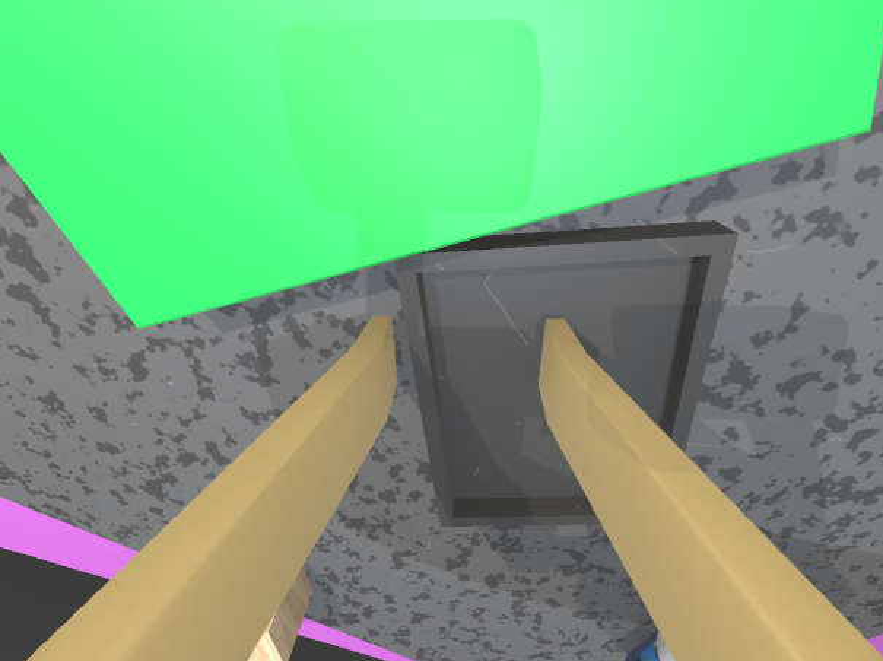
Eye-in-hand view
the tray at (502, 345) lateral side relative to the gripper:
right
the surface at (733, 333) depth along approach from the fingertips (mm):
5
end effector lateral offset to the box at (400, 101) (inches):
left by 0.5
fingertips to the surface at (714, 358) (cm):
7.7
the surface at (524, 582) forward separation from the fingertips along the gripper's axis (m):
0.008
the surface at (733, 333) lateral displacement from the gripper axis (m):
right by 0.079
